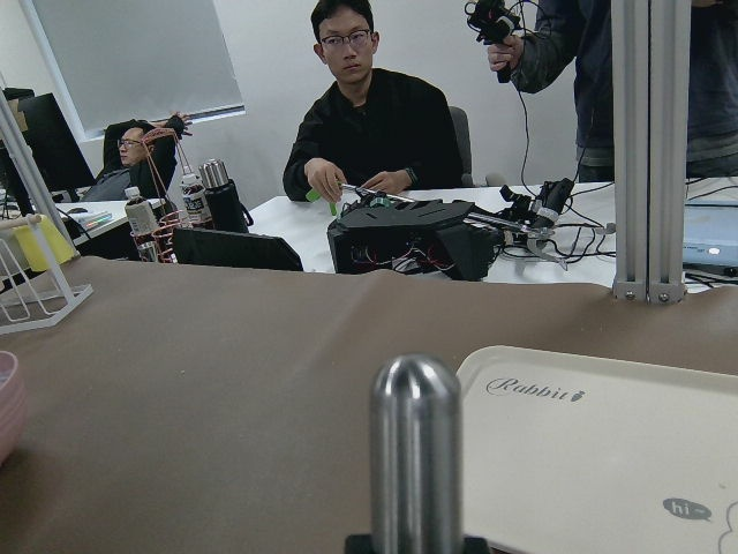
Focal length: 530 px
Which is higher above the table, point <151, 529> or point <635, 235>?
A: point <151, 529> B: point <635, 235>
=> B: point <635, 235>
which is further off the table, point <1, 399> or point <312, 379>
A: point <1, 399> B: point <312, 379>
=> A: point <1, 399>
